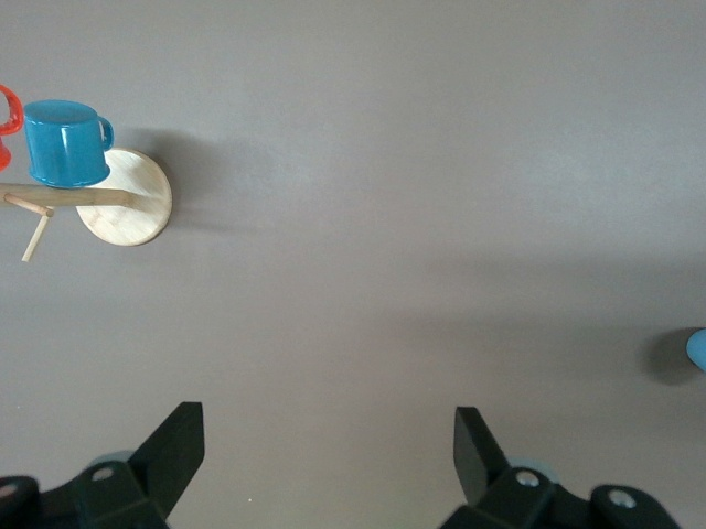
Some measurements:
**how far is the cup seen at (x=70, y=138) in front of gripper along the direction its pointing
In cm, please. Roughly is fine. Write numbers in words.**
twenty-eight centimetres

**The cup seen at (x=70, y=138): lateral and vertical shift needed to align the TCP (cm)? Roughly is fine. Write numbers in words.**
left: twenty-eight centimetres / up: seventeen centimetres

